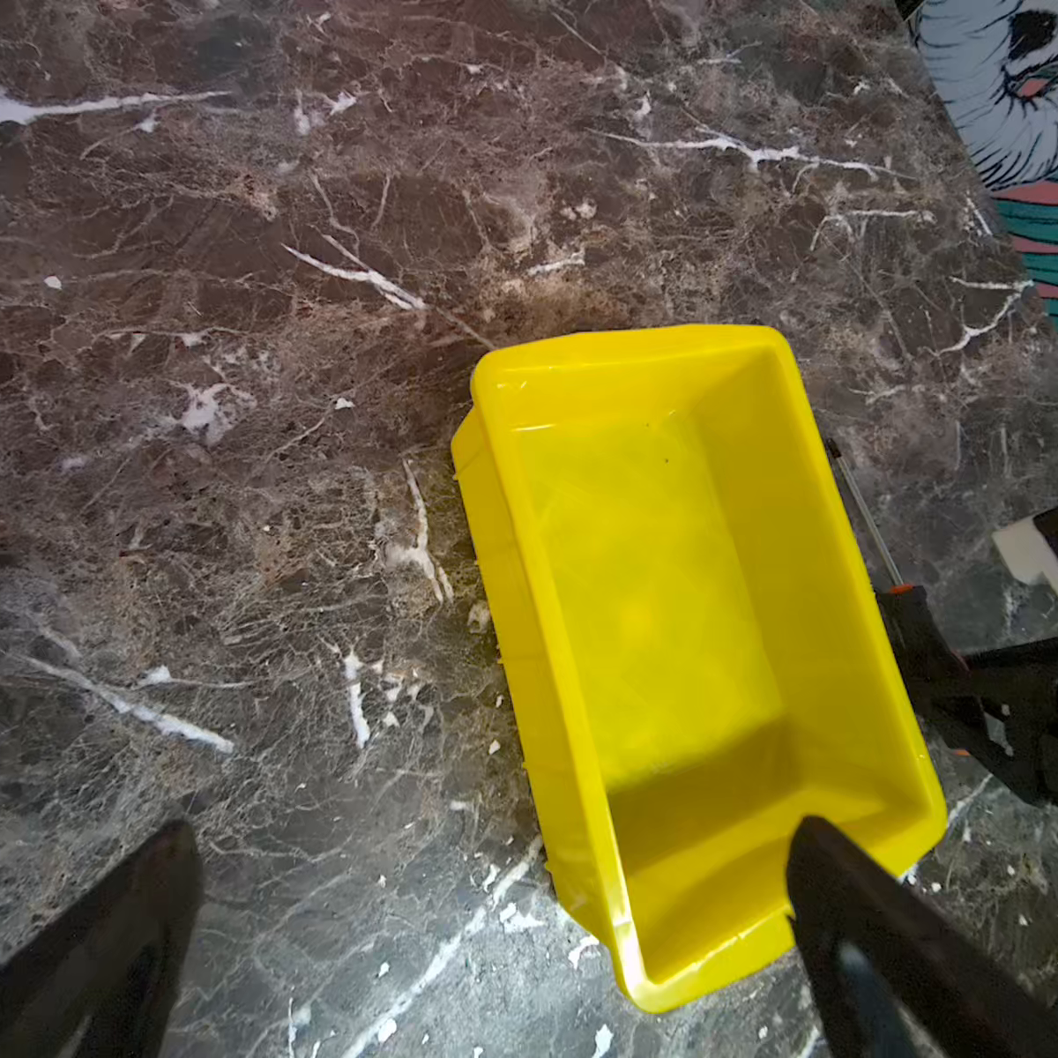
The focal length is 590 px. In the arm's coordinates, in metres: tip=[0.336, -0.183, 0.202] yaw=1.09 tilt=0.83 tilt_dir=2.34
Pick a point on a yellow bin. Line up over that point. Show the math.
Yellow bin: at (710, 699)
Where the gripper would land: (350, 765)
Gap right in the image ≈ 0.195 m
Gap up in the image ≈ 0.026 m
Image right, in the arm's axes = (cos(yaw), sin(yaw)) = (cos(1.09), sin(1.09)) = (0.462, 0.887)
Image up, in the arm's axes = (-sin(yaw), cos(yaw)) = (-0.887, 0.462)
Move = gap right * image right + gap up * image up = 0.195 * (0.462, 0.887) + 0.026 * (-0.887, 0.462) = (0.067, 0.185) m
Target = tip + move = (0.336, -0.183) + (0.067, 0.185) = (0.403, 0.002) m
Distance to move = sqrt(0.067^2 + 0.185^2) = 0.197 m
Already lined up (within 0.02 m)? 0.197 >= 0.02, so no
